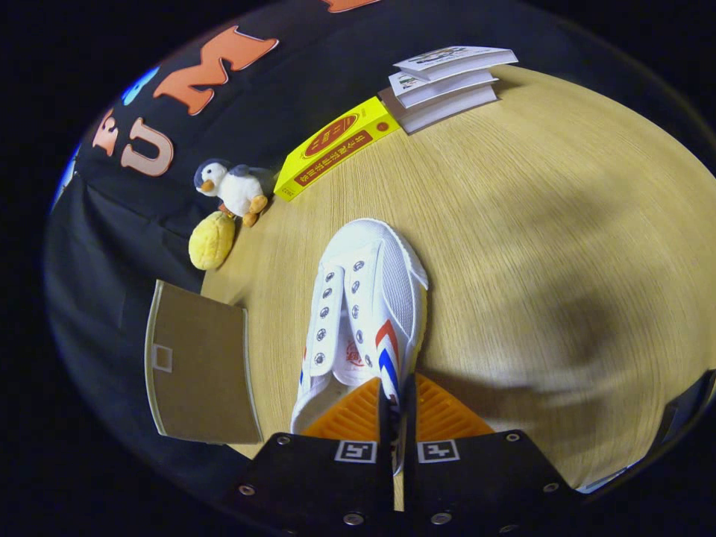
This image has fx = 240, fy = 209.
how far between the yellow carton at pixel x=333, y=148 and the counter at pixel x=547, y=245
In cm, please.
about 35.8 cm
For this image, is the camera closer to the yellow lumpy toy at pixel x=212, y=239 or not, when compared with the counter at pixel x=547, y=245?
no
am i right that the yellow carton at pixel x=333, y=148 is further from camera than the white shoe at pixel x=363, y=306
yes
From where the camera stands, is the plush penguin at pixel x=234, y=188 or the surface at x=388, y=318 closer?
the surface at x=388, y=318
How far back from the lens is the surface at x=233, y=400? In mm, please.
about 265 mm
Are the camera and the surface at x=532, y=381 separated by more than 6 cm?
yes
